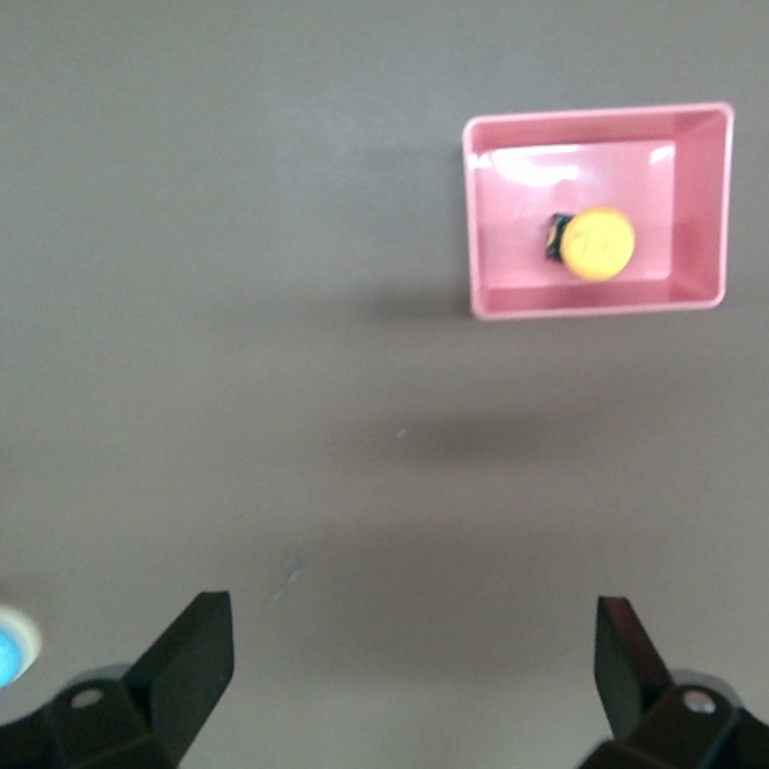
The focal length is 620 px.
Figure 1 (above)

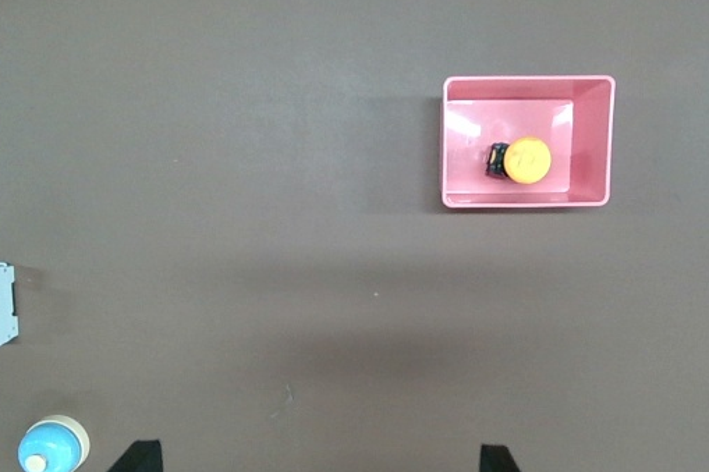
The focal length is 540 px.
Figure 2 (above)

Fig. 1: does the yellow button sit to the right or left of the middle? right
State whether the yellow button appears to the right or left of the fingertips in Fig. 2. right
